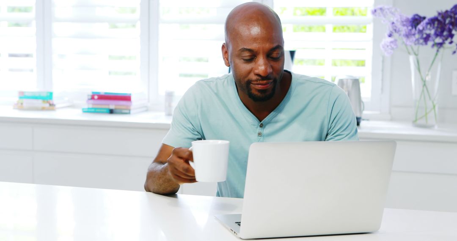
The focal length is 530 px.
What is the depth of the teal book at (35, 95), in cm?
298.6
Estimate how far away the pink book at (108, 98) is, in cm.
289.8
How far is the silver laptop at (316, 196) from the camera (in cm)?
98.5
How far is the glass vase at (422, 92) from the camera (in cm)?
259.8
